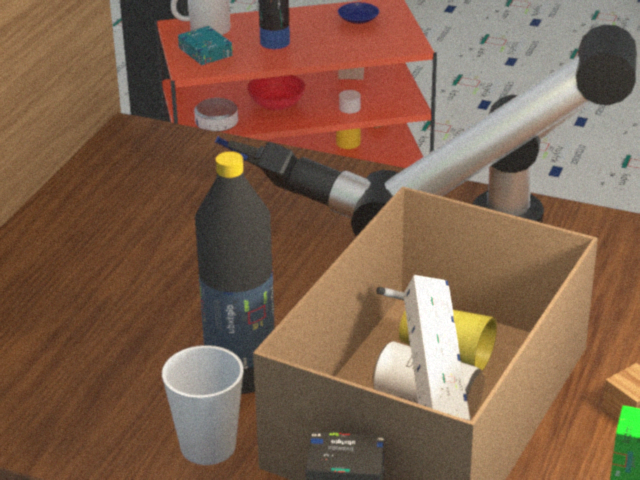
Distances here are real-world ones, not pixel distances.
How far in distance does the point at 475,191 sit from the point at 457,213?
0.34 meters

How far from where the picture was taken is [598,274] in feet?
6.72

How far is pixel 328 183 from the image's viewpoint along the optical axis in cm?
208.6

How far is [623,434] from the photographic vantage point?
1493mm

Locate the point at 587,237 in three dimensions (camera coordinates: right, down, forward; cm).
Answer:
(32.3, -0.3, 182.2)

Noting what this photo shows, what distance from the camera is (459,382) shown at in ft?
5.72

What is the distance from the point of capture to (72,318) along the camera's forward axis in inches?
78.10

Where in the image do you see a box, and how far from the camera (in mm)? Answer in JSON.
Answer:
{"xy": [435, 347], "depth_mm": 1768}

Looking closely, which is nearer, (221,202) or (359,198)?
(221,202)

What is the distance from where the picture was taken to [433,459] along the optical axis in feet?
5.25

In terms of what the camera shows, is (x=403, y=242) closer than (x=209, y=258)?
No

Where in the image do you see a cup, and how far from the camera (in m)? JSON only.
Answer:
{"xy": [205, 414], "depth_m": 1.693}

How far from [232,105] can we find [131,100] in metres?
0.70

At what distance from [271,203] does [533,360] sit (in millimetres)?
626

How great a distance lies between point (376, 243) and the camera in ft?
6.17

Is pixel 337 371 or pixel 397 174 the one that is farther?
pixel 397 174

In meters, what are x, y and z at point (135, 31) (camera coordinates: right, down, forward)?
(-0.429, -0.485, 3.514)

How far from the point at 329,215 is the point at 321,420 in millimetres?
577

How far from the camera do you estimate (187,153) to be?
7.632 feet
